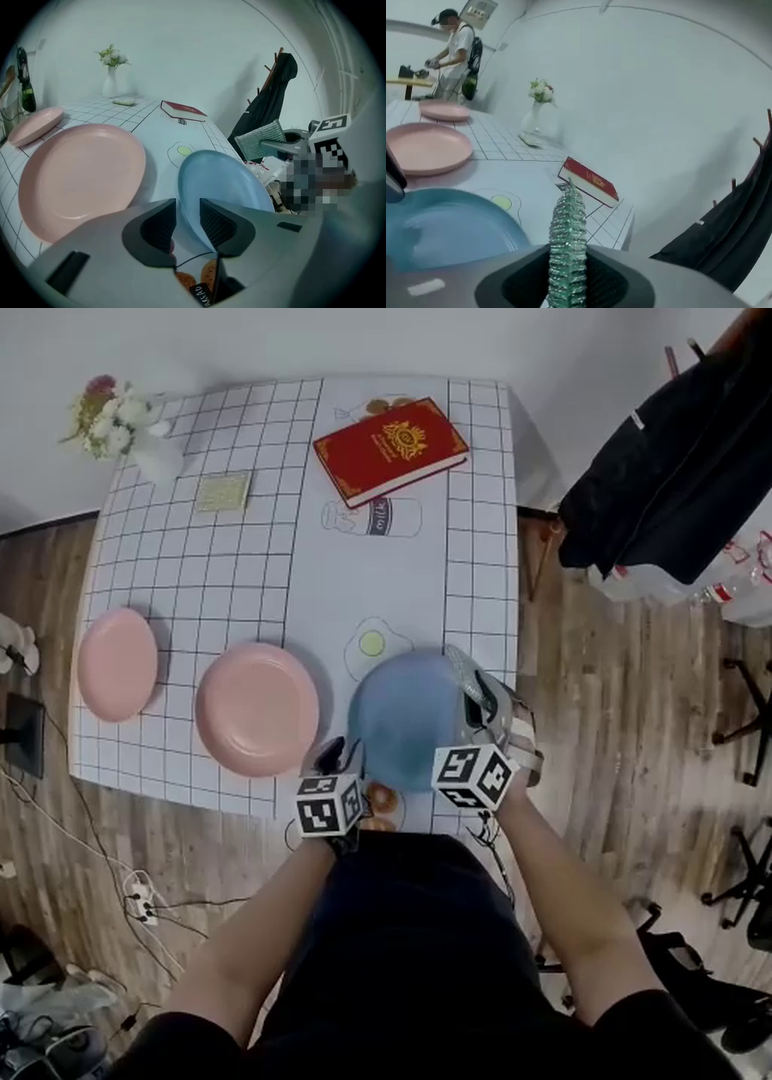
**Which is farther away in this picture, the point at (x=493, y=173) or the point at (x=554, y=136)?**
The point at (x=554, y=136) is further away.

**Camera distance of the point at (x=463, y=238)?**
Estimated at 11.9 cm.

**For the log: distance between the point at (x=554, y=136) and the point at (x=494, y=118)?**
My estimate is 46.7 cm.

